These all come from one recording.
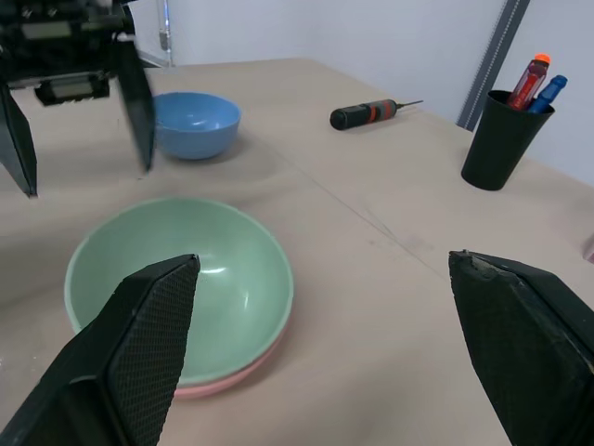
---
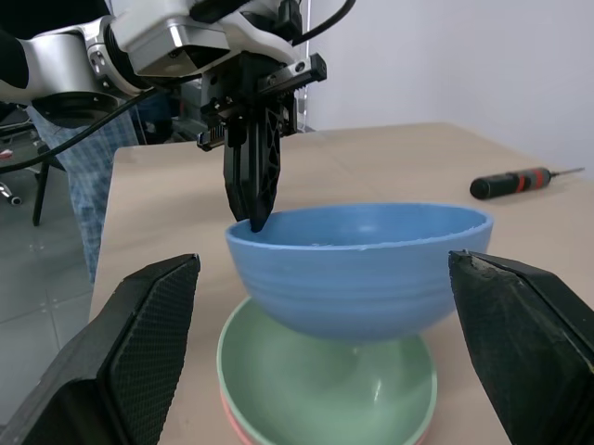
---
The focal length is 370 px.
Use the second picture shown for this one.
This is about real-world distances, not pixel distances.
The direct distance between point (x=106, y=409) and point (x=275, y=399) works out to 0.22 metres.
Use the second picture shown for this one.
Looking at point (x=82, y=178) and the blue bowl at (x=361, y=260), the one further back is point (x=82, y=178).
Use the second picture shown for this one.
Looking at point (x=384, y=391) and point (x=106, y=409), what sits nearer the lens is point (x=106, y=409).
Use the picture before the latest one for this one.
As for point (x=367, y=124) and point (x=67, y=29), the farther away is point (x=367, y=124).
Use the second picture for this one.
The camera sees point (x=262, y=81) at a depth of 0.23 metres.
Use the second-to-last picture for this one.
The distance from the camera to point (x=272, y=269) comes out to 0.28 metres.
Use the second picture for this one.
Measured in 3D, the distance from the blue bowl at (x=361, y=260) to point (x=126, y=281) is 0.10 metres.
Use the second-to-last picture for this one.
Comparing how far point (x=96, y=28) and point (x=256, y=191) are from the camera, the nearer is point (x=96, y=28).
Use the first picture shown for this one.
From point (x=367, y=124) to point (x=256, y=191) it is 0.30 metres.
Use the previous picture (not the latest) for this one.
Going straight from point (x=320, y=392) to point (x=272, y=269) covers 0.09 metres.
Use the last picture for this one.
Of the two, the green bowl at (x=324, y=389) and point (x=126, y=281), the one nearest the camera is point (x=126, y=281).
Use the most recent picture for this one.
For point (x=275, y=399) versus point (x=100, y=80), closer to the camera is point (x=275, y=399).
